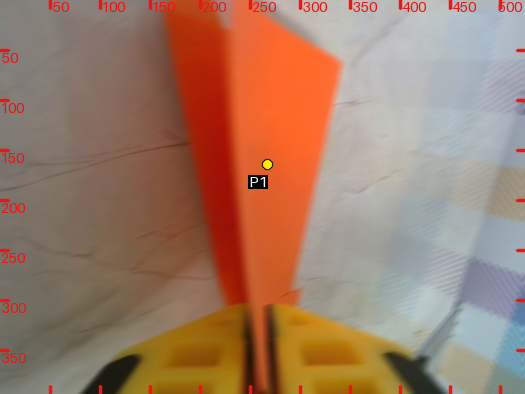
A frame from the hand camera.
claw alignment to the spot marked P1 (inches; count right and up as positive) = [0.1, 1.2]
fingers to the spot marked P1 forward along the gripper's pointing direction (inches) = 1.8
